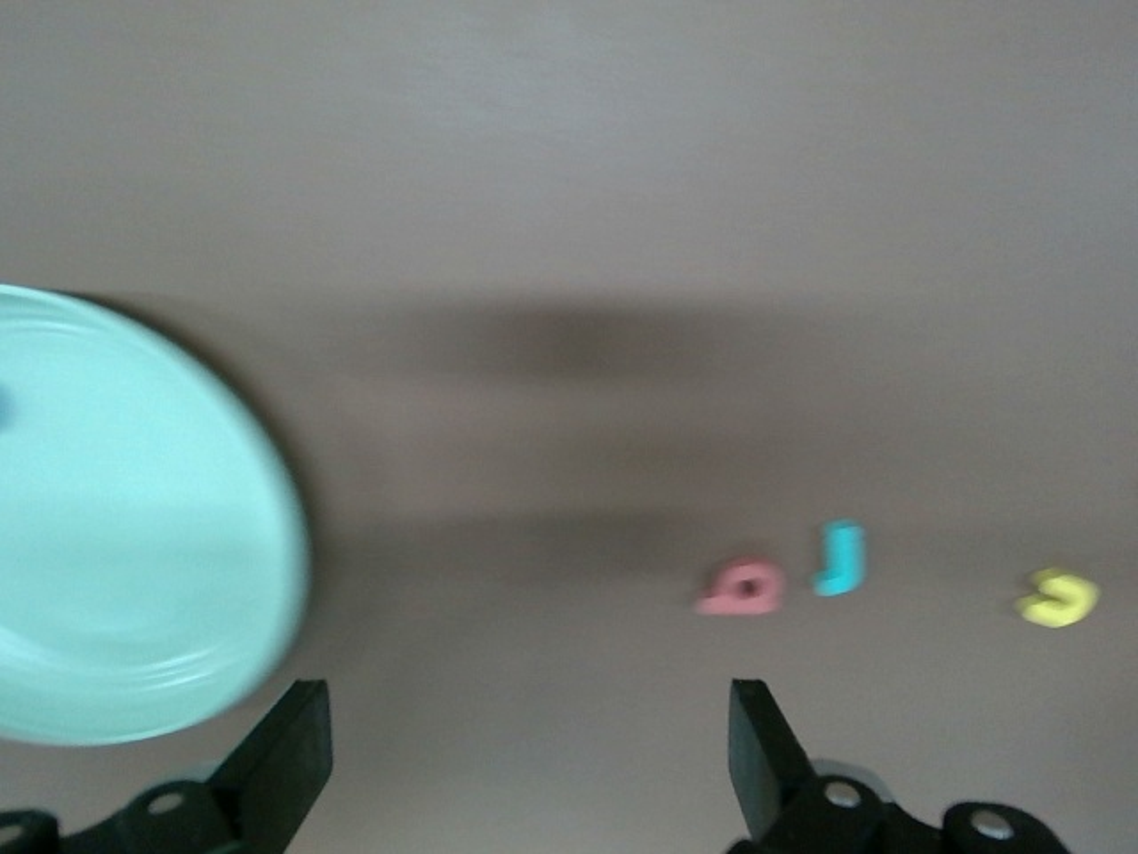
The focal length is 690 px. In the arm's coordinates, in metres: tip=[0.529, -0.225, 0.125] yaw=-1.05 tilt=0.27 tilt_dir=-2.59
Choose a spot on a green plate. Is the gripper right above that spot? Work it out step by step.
Green plate: pixel (155, 541)
Where the gripper would land: (546, 473)
Gap right in the picture ≈ -0.168 m
Gap up in the picture ≈ -0.025 m
Picture right, in the arm's axes = (cos(yaw), sin(yaw)) = (cos(-1.05), sin(-1.05)) = (0.498, -0.867)
Picture up, in the arm's axes = (-sin(yaw), cos(yaw)) = (0.867, 0.498)
Move = gap right × picture right + gap up × picture up = -0.168 × (0.498, -0.867) + (-0.025) × (0.867, 0.498) = (-0.105, 0.133) m
Target = tip + move = (0.529, -0.225) + (-0.105, 0.133) = (0.424, -0.092) m
Distance to move = √((-0.105)² + 0.133²) = 0.169 m
Lined up (within 0.02 m)? 0.169 ≥ 0.02, so no
